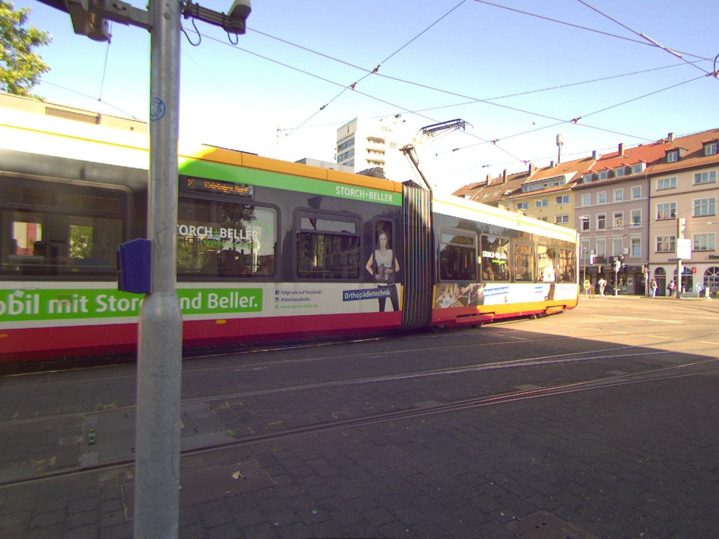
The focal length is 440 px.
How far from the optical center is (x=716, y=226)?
49272 mm

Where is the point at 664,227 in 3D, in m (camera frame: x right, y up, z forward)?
(36.61, 4.81, 53.59)

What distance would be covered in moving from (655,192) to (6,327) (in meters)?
64.3

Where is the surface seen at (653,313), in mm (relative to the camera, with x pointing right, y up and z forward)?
(10904, -1583, 16548)

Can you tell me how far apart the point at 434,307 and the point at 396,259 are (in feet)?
5.57

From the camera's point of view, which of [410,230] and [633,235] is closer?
[410,230]

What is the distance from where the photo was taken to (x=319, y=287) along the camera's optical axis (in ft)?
26.4

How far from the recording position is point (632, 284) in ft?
188

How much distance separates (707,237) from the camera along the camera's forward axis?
5033cm

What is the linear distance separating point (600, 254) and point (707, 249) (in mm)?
11865

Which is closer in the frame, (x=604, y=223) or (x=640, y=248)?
(x=640, y=248)

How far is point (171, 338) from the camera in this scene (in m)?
6.53

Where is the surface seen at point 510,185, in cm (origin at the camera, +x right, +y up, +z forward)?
(2548, 1364, 7519)

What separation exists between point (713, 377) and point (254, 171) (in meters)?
7.42

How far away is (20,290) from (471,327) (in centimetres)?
938

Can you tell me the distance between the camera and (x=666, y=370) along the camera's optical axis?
6712 mm

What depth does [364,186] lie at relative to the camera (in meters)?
8.78

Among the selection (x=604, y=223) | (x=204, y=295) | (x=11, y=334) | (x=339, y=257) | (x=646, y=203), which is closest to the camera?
(x=11, y=334)

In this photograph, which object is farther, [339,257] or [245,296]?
[339,257]

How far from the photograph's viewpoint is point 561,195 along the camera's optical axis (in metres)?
68.8

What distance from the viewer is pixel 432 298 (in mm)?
10053

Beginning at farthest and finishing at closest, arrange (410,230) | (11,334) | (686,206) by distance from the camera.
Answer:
(686,206)
(410,230)
(11,334)

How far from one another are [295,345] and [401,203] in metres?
3.52
